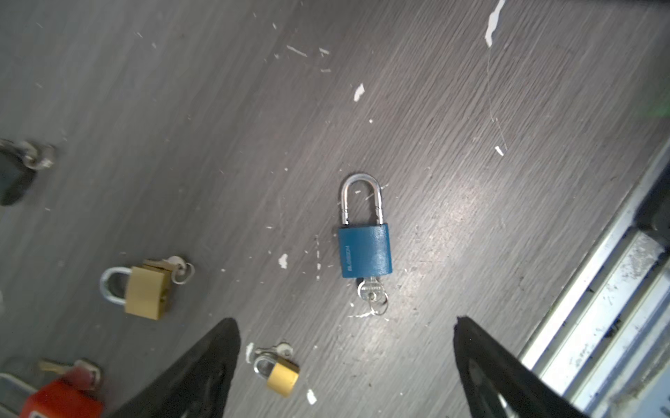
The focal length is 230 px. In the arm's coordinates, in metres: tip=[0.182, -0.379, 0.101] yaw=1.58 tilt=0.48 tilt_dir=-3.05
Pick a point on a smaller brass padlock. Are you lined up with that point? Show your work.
Smaller brass padlock: at (281, 373)
Where the gripper would land: (345, 275)
Error right in the picture ≈ -0.051 m
Error up in the picture ≈ -0.074 m
Picture right, in the arm's axes = (cos(yaw), sin(yaw)) = (cos(1.58), sin(1.58)) = (-0.009, 1.000)
Picture up, in the arm's axes = (-sin(yaw), cos(yaw)) = (-1.000, -0.009)
Move = error right * picture right + error up * picture up = -0.051 * (-0.009, 1.000) + (-0.074) * (-1.000, -0.009) = (0.074, -0.050) m
New position = tip + move = (0.182, -0.379) + (0.074, -0.050) = (0.256, -0.429) m
Length of the move = sqrt(0.074^2 + (-0.050)^2) = 0.089 m
Lined up (within 0.02 m)? 0.089 >= 0.02, so no
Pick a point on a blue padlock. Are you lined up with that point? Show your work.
Blue padlock: at (365, 250)
Where the gripper would land: (345, 275)
Error right in the picture ≈ 0.014 m
Error up in the picture ≈ 0.017 m
Picture right, in the arm's axes = (cos(yaw), sin(yaw)) = (cos(1.58), sin(1.58)) = (-0.009, 1.000)
Picture up, in the arm's axes = (-sin(yaw), cos(yaw)) = (-1.000, -0.009)
Move = error right * picture right + error up * picture up = 0.014 * (-0.009, 1.000) + 0.017 * (-1.000, -0.009) = (-0.017, 0.014) m
New position = tip + move = (0.182, -0.379) + (-0.017, 0.014) = (0.165, -0.365) m
Length of the move = sqrt((-0.017)^2 + 0.014^2) = 0.022 m
Lined up (within 0.02 m)? 0.022 >= 0.02, so no
